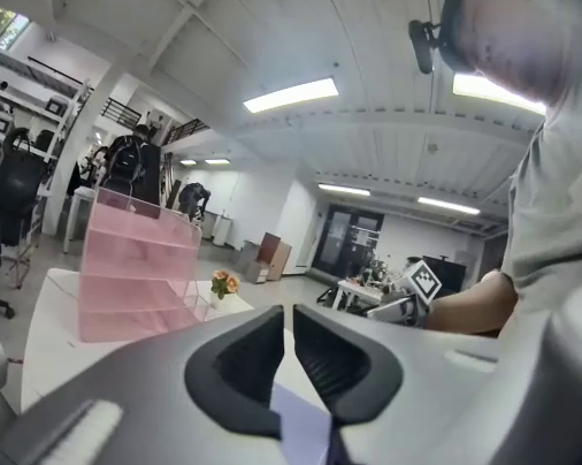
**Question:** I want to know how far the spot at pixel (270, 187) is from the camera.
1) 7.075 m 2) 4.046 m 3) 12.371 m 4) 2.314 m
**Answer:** 2

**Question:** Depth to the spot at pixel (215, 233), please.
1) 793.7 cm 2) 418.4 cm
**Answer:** 2

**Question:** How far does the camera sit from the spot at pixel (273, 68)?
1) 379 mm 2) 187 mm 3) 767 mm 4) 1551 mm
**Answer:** 4

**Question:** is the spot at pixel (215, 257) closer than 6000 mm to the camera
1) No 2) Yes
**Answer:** 2

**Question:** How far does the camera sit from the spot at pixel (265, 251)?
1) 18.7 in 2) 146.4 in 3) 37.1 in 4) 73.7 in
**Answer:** 2

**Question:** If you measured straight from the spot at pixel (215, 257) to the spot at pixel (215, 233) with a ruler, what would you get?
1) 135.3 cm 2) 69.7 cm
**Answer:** 2

